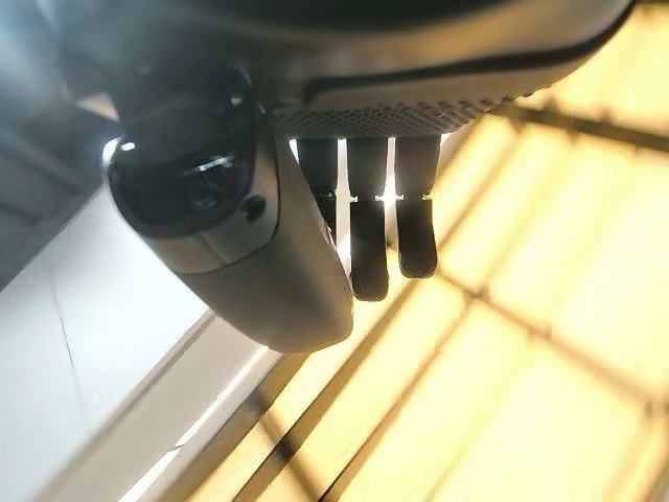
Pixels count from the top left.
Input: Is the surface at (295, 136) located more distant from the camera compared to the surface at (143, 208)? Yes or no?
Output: Yes
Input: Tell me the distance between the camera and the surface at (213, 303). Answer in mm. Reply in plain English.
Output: It's about 70 mm away.
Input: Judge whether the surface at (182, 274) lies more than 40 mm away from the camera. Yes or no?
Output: Yes
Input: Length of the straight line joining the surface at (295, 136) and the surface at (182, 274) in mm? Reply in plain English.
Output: 45 mm or so.
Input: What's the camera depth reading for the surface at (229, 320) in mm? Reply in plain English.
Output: Approximately 76 mm.
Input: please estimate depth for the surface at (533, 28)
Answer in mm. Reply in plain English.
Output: Its depth is about 44 mm.
